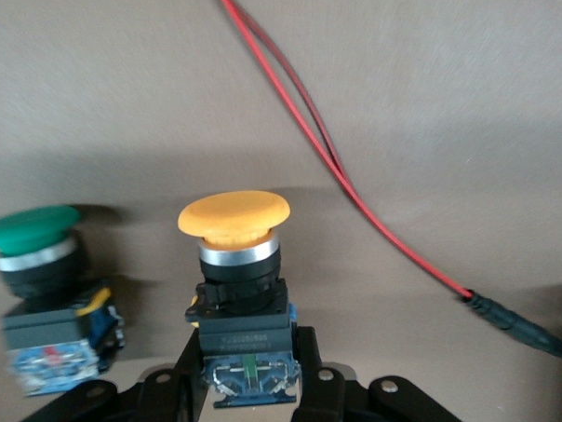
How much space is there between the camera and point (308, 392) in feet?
0.349

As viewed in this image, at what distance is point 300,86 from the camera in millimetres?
151

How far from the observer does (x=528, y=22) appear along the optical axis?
0.480 ft

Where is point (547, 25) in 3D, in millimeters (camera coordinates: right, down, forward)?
(108, -75, 146)

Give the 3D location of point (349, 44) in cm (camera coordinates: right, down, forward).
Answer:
(2.8, -6.9, 14.8)

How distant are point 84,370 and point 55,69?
0.424ft

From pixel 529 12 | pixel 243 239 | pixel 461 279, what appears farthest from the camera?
pixel 461 279

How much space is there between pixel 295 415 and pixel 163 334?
4.27 inches

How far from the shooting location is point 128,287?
0.173 meters

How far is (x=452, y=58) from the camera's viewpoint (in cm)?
14.9

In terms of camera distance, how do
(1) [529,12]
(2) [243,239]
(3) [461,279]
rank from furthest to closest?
(3) [461,279]
(1) [529,12]
(2) [243,239]

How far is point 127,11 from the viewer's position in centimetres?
14.4

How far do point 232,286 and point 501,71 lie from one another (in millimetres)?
140

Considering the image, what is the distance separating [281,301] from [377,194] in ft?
0.217

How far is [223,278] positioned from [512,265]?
137 mm

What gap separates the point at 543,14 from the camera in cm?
14.6

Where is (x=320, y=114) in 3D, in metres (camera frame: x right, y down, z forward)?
(0.017, -0.041, 0.154)

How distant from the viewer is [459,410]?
7.45 inches

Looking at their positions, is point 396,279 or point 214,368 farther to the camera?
point 396,279

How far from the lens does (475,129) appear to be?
0.156 meters

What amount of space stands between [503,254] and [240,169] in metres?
0.129

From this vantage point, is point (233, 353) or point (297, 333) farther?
point (297, 333)

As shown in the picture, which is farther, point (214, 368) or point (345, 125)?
point (345, 125)
